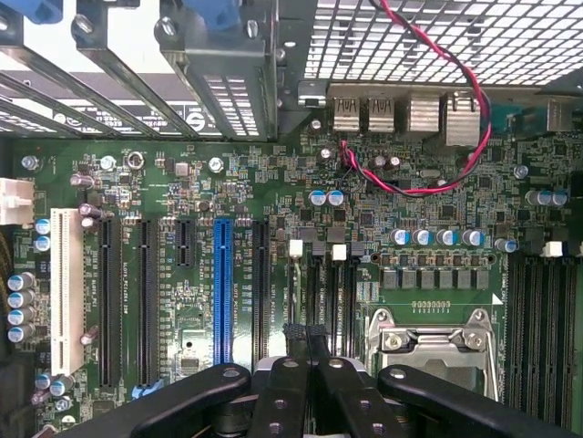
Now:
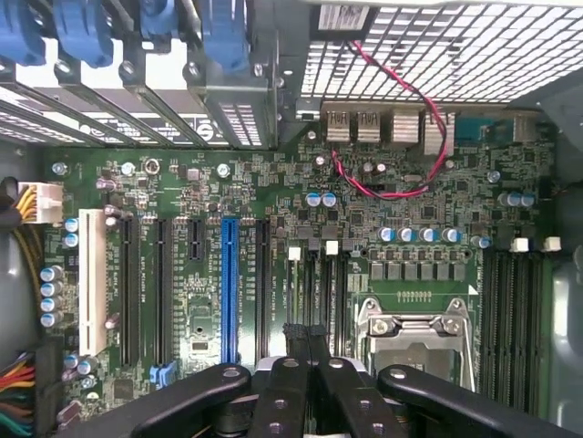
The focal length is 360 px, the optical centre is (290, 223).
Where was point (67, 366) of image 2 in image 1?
[38, 387]
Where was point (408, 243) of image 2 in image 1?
[425, 246]
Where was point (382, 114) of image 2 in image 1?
[396, 100]
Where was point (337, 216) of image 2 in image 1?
[344, 216]
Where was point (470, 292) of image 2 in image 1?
[494, 302]
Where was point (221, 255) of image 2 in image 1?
[214, 261]
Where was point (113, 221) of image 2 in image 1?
[90, 222]
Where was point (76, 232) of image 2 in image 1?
[48, 234]
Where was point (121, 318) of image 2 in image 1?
[100, 331]
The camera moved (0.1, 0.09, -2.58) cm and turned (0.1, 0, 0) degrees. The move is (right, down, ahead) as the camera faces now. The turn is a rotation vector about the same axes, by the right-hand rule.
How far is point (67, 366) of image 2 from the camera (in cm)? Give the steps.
Match in image 1: (38, 387)
Lens distortion: small
With the camera's turn undone = (38, 387) rotated by (-0.1, 0, 0) degrees = (38, 388)
Shift in x = 38 - 67 = -29 px
Pixels from centre = 38 - 290 = -252 px
Depth = (focal length × move right - pixels from centre × move ahead) / shift = (360 × 0.1 - (-252) × (-2.58)) / (-29) = (36 - 650.16) / (-29) = -614.16 / (-29) = 21.2 cm
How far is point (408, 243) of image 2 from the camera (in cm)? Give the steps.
Match in image 1: (425, 246)
Lens distortion: small
With the camera's turn undone = (425, 246) rotated by (-0.1, 0, 0) degrees = (425, 247)
Shift in x = 425 - 408 = 17 px
Pixels from centre = 425 - 290 = 135 px
Depth = (focal length × move right - pixels from centre × move ahead) / shift = (360 × 0.1 - 135 × (-2.58)) / 17 = (36 - (-348.3)) / 17 = 384.3 / 17 = 22.6 cm
